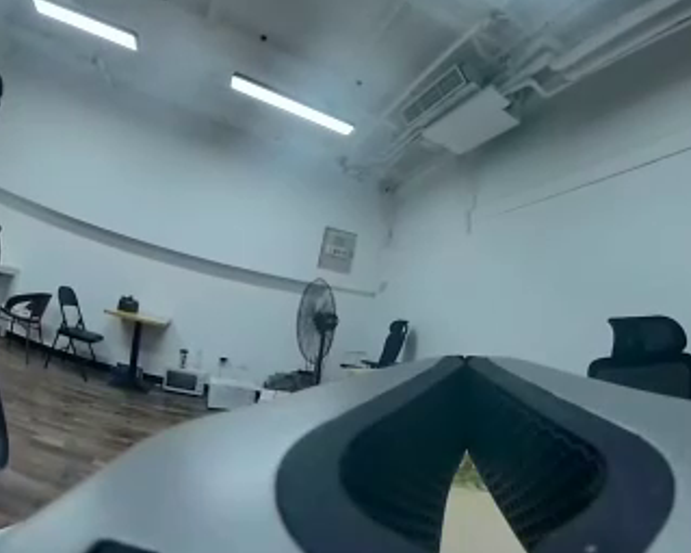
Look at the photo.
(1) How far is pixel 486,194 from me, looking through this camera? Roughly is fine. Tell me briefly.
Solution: 10 ft or so.
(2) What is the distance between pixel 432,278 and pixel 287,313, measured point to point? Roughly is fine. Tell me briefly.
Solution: My estimate is 7 ft.
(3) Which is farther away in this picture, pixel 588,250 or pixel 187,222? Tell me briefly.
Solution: The farther one is pixel 187,222.
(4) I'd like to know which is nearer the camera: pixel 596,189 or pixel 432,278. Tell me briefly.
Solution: Pixel 596,189 is nearer.
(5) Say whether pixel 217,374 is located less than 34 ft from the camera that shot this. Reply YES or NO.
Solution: YES
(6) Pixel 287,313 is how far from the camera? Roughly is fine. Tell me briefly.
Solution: 15 ft, roughly.
